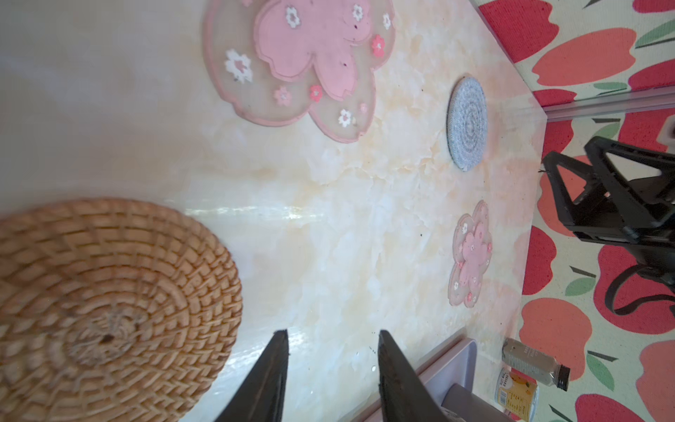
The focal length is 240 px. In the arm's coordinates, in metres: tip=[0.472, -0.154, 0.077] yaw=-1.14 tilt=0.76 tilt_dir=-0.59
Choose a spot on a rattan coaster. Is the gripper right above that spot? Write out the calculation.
Rattan coaster: at (109, 303)
Going straight down, the gripper lands at: (262, 286)
Offset right in the picture ≈ -0.067 m
Offset up in the picture ≈ 0.013 m (measured parallel to the ground, though from here the point appears below the landing spot)
Picture right, in the arm's axes = (cos(yaw), sin(yaw)) = (cos(-1.14), sin(-1.14)) = (0.418, -0.909)
Picture up, in the arm's axes = (-sin(yaw), cos(yaw)) = (0.909, 0.418)
Move = offset right × picture right + offset up × picture up = -0.067 × (0.418, -0.909) + 0.013 × (0.909, 0.418) = (-0.016, 0.066) m
Goal = tip + move = (0.472, -0.154) + (-0.016, 0.066) = (0.456, -0.088) m
Distance to move = √((-0.016)² + 0.066²) = 0.068 m
Lined up (within 0.02 m)? 0.068 ≥ 0.02, so no
